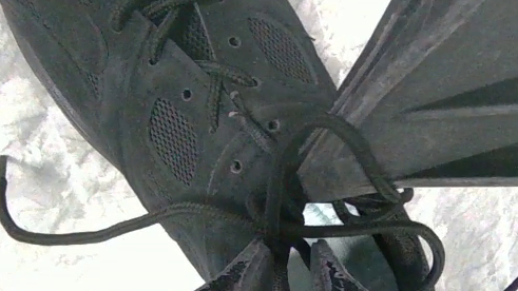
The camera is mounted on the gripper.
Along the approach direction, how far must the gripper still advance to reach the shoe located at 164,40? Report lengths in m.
Roughly 0.046 m ahead of the tips.
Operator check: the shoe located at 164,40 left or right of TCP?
The shoe located at 164,40? left.
